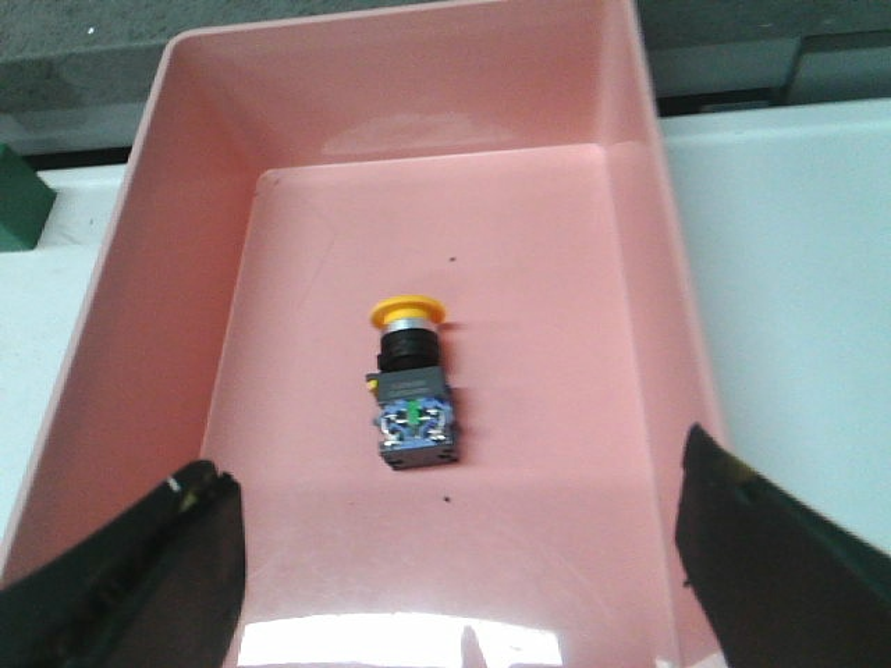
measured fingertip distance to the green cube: 0.427 m
